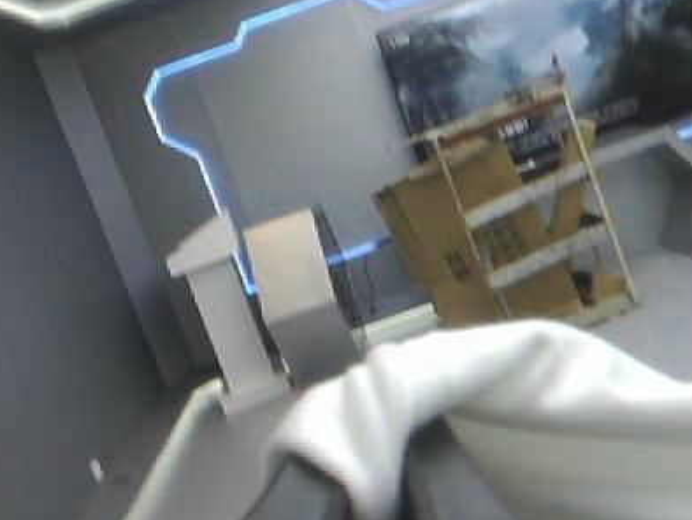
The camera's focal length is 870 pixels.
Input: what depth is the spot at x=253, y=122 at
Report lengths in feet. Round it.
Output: Approx. 20 feet.
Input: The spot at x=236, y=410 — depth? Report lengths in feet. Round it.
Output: Approx. 20 feet.
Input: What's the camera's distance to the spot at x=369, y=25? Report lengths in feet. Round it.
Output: Approx. 20 feet.
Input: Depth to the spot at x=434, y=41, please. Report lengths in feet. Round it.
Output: Approx. 20 feet.
